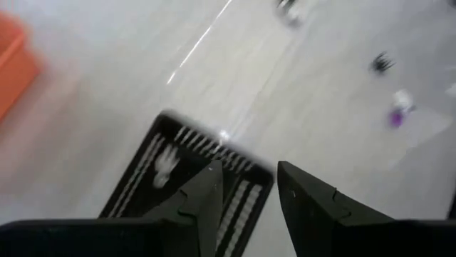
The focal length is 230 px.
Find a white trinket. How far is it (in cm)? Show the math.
Position in the image: (165, 165)
Edge pixels: (153, 186), (175, 146)
Size in the image = √((175 − 153)² + (186 − 146)²) = 46 px
Actual size ≈ 4.2 cm
Depth = focal length × actual size / size in the image = 230 × 4.2 / 46 = 21.0 cm
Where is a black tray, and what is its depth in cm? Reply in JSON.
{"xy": [178, 157], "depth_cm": 22.4}
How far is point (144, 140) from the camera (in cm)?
17.2
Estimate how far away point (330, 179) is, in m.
0.276
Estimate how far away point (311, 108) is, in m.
0.276
